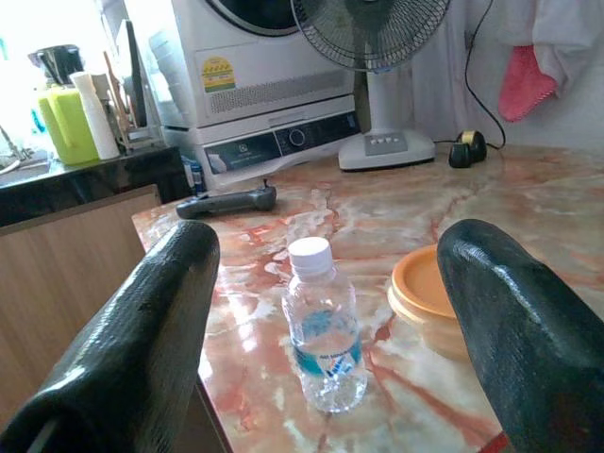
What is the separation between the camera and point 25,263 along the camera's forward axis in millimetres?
1033

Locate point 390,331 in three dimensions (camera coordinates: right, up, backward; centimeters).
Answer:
(8.1, -10.1, -36.5)

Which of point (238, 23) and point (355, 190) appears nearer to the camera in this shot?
point (355, 190)

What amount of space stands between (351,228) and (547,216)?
27.8cm

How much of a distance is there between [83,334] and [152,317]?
1.1cm

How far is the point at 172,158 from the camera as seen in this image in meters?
1.153

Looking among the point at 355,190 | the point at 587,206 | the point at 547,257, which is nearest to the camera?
the point at 547,257

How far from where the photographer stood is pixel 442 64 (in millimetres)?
1019

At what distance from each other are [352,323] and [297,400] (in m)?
0.090

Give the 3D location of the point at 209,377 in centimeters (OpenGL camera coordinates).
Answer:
(-8.7, -13.8, -34.6)

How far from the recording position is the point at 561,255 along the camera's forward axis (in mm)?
436

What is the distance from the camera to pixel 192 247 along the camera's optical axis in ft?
0.289

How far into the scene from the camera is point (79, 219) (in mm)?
1066

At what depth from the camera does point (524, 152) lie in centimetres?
83.5

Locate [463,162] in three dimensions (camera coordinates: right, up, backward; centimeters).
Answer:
(33.2, 13.3, -79.7)

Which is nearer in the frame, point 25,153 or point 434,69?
point 434,69

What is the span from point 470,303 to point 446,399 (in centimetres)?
23.7

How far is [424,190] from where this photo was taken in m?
0.716

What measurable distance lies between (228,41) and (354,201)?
0.625 meters

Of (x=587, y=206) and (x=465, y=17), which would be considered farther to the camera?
(x=465, y=17)

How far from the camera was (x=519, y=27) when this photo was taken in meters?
0.844

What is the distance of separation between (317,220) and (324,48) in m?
0.439

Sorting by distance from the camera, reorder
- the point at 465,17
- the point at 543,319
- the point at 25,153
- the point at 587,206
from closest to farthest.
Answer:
1. the point at 543,319
2. the point at 587,206
3. the point at 465,17
4. the point at 25,153
